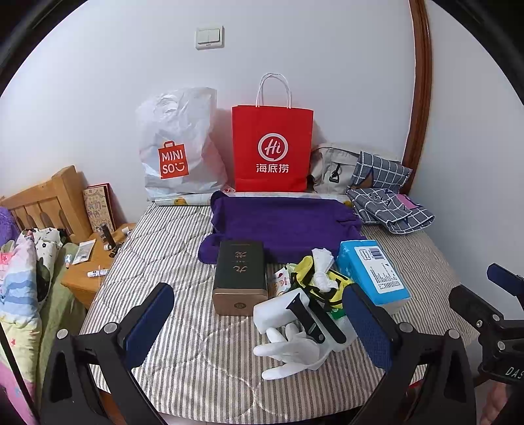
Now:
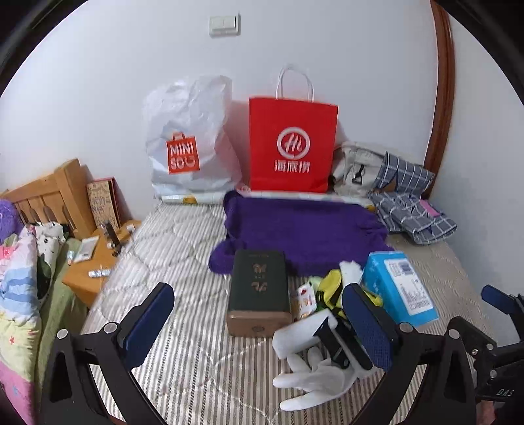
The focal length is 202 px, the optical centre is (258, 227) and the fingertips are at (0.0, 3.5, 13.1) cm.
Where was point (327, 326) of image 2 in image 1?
[299, 301]
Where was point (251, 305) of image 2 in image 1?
[232, 284]
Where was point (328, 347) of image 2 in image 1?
[303, 322]
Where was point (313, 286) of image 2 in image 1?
[288, 270]
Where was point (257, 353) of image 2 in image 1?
[241, 329]
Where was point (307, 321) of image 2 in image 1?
[282, 298]
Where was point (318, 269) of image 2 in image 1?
[295, 258]
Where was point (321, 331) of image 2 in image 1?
[293, 305]
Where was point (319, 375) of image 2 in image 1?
[294, 344]
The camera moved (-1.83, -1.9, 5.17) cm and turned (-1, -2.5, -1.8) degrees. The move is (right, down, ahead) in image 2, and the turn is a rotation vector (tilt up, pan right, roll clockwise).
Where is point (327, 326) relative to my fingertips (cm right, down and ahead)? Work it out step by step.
Same point in image 1: (299, 301)
Lens distortion: too large to triangulate
Depth ≈ 21.6 cm
Right of the camera ≈ 8.4 cm
Down from the camera ≈ 12.2 cm
Offset = (right, down, depth) - fingertips = (8.4, 12.2, 21.6) - (0.0, 3.5, 13.1) = (8.4, 8.7, 8.5) cm
Would closing now pinch that exact spot? no
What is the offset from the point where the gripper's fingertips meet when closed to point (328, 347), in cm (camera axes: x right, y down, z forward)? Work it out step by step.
Same point in image 1: (303, 322)
Lens distortion: too large to triangulate
Depth ≈ 21.2 cm
Right of the camera ≈ 8.9 cm
Down from the camera ≈ 15.3 cm
Offset = (right, down, depth) - fingertips = (8.9, 15.3, 21.2) - (0.0, 3.5, 13.1) = (8.9, 11.8, 8.1) cm
Would closing now pinch that exact spot? no
